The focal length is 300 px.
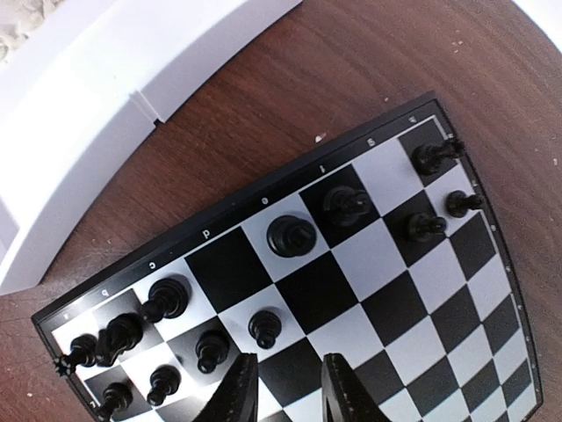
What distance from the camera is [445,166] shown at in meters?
0.15

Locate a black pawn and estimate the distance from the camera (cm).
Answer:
(265, 327), 12.9 cm

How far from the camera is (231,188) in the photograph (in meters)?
0.16

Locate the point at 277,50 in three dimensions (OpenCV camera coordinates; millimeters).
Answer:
(-5, -97, 166)

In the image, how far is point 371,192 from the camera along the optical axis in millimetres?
148

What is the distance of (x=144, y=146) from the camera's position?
0.500ft

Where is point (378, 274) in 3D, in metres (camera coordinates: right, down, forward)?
(0.048, 0.034, 0.144)

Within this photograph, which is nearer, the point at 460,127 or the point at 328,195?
the point at 328,195

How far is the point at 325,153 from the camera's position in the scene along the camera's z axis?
0.15 m

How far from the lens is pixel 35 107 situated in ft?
0.47

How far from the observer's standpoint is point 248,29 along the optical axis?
149 mm

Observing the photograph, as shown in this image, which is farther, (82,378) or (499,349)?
(499,349)

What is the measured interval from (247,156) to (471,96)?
0.554 feet

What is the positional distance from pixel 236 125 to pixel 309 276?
8.9 cm

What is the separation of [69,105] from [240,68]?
111 mm

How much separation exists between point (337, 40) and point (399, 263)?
0.14 m

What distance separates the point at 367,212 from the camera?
0.479ft
